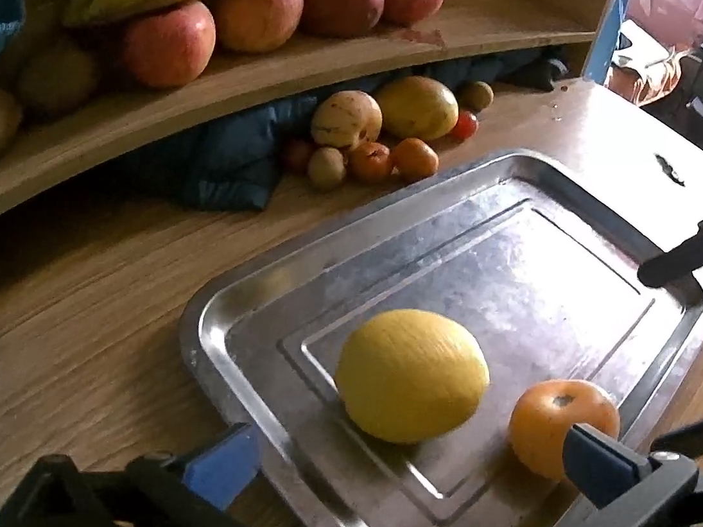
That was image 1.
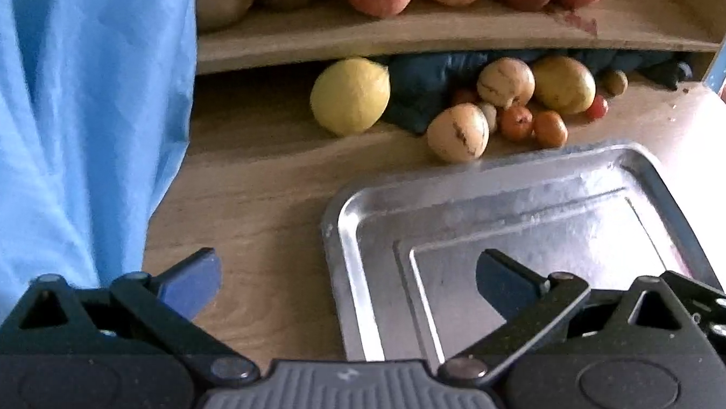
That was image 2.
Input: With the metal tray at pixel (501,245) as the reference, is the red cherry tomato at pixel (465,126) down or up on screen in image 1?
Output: up
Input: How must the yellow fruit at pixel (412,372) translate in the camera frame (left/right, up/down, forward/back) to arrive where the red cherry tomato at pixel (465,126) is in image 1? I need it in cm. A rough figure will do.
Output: 4 right / 17 up / 19 forward
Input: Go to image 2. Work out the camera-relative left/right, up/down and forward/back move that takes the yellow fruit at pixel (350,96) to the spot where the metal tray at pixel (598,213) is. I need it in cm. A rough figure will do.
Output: 20 right / 9 down / 2 back
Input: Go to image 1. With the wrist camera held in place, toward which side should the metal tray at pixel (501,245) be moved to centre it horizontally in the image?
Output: left
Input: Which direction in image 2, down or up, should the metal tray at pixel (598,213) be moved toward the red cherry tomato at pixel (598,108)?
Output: up
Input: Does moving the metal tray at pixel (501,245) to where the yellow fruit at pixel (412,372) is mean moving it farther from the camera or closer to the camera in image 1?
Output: closer
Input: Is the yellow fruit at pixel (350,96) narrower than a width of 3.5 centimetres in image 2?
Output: no
